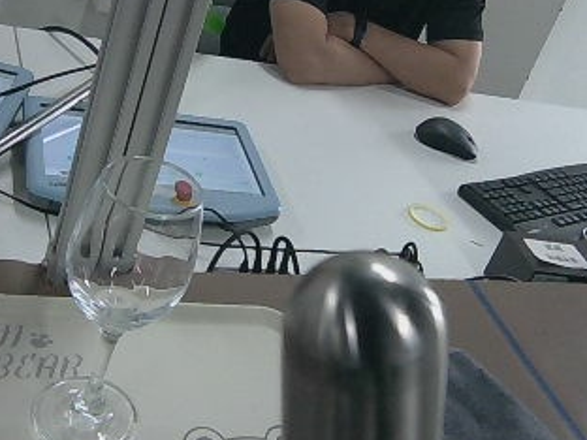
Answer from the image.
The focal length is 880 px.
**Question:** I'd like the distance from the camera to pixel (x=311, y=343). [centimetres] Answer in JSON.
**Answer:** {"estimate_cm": 11.9}

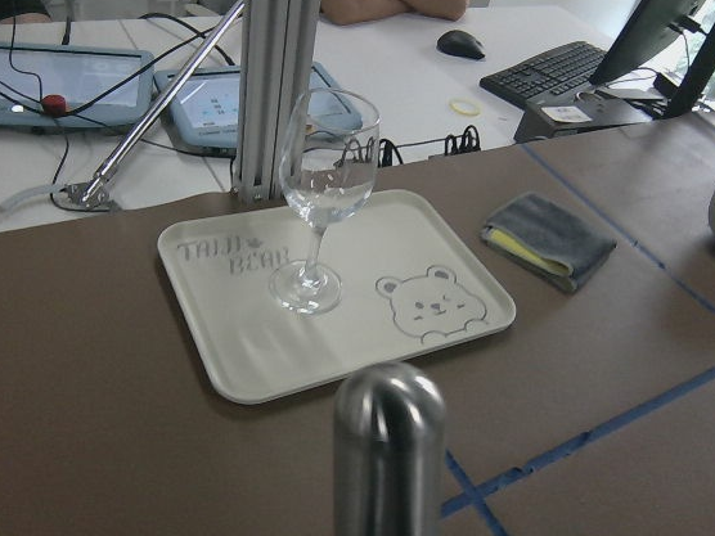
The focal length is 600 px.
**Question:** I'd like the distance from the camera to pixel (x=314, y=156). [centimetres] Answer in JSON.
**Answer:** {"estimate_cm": 45.2}

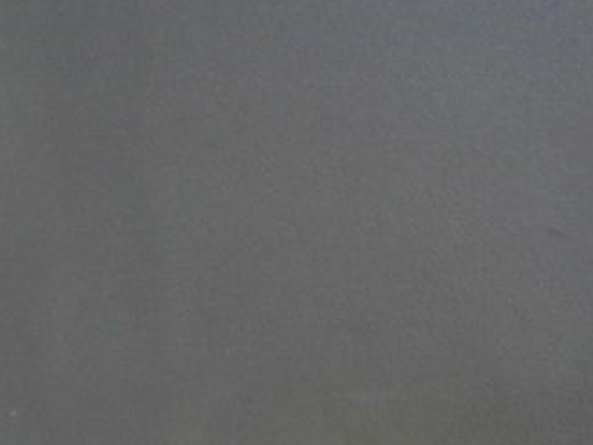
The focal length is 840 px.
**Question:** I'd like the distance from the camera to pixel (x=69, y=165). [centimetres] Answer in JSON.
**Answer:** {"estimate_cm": 18.8}

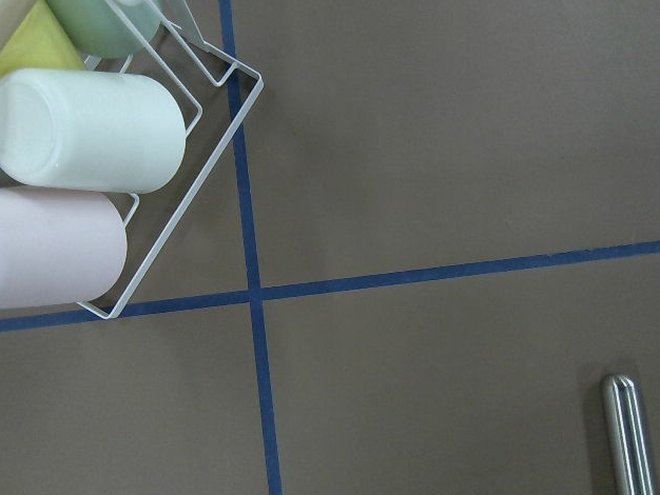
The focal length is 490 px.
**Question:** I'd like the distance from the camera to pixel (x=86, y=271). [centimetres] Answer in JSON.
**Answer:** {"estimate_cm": 27.4}

